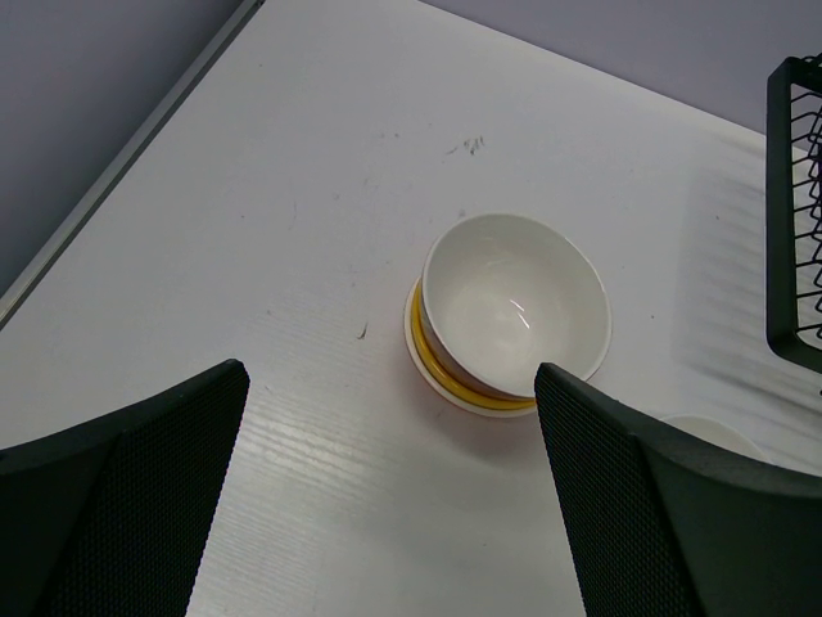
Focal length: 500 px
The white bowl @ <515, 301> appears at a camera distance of 33.4 cm.
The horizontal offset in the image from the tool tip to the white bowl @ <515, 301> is 7.5 cm to the right.
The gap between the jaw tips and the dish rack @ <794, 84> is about 43.8 cm.
